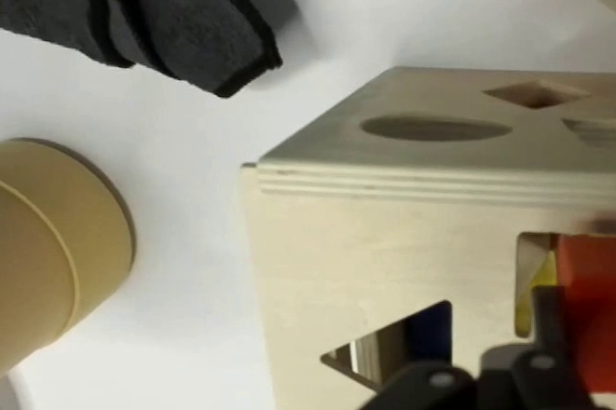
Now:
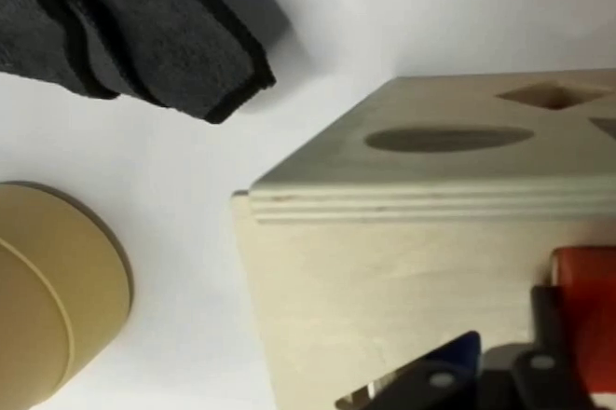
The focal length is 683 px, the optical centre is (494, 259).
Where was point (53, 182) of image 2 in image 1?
[65, 141]
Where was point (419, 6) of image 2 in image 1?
[419, 1]
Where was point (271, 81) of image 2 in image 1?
[278, 63]
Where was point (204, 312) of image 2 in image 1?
[200, 272]
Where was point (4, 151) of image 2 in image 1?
[21, 109]
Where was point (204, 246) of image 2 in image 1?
[204, 210]
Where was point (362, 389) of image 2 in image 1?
[345, 346]
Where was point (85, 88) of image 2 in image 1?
[104, 56]
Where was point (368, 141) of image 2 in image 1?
[364, 126]
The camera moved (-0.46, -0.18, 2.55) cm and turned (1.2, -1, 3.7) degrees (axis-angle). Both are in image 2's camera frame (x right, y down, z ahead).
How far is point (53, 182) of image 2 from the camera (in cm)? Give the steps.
Match in image 1: (65, 141)
Lens distortion: small
Corrected for the turn = (65, 141) rotated by (-1.2, 1, -3.7) degrees = (77, 184)
Parallax in x = 77 - 53 = 24 px
Pixels from centre = 77 - 494 = -417 px
Depth = (focal length * move right - pixels from centre * move ahead) / parallax = (683 * (-0.46) - (-417) * 2.55) / 24 = (-314.18 - (-1063.35)) / 24 = 749.17 / 24 = 31.2 cm
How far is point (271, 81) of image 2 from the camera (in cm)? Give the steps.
Match in image 1: (278, 63)
Lens distortion: small
Corrected for the turn = (278, 63) rotated by (-1.2, 1, -3.7) degrees = (281, 93)
Parallax in y = 93 - 81 = 12 px
Pixels from centre = 93 - 259 = -166 px
Depth = (focal length * move down - pixels from centre * move ahead) / parallax = (683 * (-0.18) - (-166) * 2.55) / 12 = (-122.94 - (-423.3)) / 12 = 300.36 / 12 = 25.0 cm
